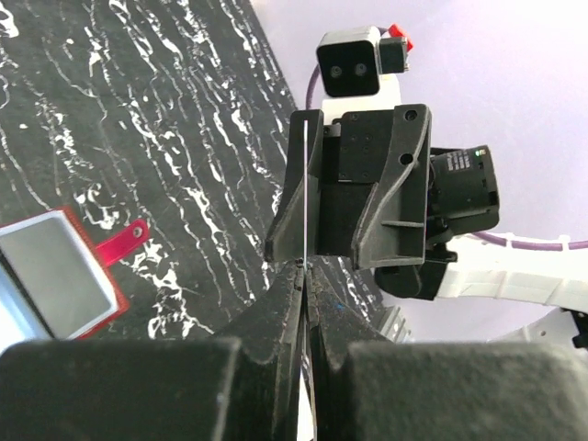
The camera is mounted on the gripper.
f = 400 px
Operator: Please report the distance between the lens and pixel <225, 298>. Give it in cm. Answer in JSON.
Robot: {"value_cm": 46.3}
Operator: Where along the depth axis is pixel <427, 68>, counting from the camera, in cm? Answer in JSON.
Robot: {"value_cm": 72.4}
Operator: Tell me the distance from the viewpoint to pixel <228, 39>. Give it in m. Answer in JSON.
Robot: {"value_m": 0.686}
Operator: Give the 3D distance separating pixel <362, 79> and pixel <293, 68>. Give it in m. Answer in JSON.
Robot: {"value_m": 0.609}
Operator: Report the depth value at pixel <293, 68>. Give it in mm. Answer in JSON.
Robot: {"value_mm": 846}
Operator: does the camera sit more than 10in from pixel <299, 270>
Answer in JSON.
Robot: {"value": false}
